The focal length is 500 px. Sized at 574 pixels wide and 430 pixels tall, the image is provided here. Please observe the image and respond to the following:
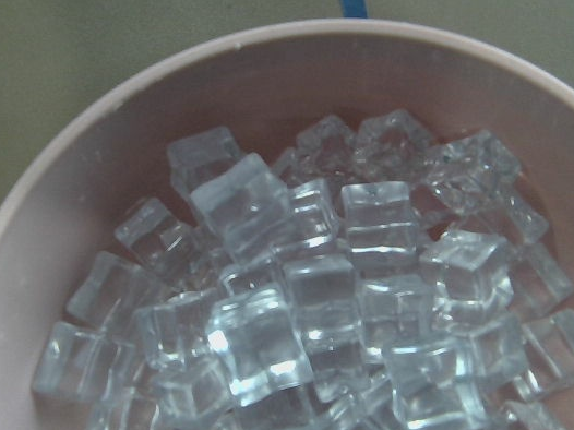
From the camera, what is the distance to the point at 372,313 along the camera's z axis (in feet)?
0.54

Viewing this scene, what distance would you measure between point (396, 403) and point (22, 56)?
20.2cm

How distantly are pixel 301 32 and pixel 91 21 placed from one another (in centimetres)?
13.3

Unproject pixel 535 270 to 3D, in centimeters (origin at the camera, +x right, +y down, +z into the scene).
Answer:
(8.3, 1.9, 17.1)

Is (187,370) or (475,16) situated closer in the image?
(187,370)

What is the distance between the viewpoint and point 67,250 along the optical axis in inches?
6.04

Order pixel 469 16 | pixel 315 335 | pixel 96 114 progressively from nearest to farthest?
1. pixel 96 114
2. pixel 315 335
3. pixel 469 16

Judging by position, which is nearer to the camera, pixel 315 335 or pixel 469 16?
pixel 315 335

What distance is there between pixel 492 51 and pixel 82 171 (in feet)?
0.35

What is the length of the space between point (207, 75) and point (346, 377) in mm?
104

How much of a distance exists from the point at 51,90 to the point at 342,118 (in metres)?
0.13

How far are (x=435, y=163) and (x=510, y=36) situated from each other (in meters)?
0.09

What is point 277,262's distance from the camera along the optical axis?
0.514 feet

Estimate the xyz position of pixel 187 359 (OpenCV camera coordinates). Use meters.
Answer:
(-0.034, 0.049, 0.170)

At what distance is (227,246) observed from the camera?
15.3 centimetres

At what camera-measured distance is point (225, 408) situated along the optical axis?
0.17 meters

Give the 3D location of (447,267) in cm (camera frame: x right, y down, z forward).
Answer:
(5.1, 1.7, 16.3)

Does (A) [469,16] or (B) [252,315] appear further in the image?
(A) [469,16]

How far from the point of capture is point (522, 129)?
0.476 feet

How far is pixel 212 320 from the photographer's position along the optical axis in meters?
0.14

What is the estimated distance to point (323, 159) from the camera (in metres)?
0.18

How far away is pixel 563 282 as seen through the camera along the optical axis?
0.564 ft

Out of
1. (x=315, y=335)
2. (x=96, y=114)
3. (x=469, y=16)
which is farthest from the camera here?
(x=469, y=16)
